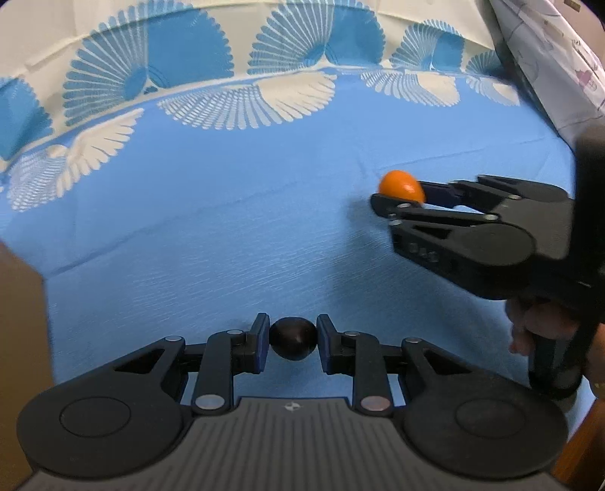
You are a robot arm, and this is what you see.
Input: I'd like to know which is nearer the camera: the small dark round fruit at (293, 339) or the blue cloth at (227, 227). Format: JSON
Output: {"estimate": "small dark round fruit"}
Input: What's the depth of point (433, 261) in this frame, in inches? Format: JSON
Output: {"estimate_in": 4.9}
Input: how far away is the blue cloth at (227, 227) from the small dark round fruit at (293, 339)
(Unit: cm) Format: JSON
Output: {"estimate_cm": 12.5}
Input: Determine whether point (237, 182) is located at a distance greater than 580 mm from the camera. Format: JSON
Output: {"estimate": false}
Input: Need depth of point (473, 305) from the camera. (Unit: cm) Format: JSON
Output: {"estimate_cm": 19.2}
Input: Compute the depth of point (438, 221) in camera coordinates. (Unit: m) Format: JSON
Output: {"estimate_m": 0.142}
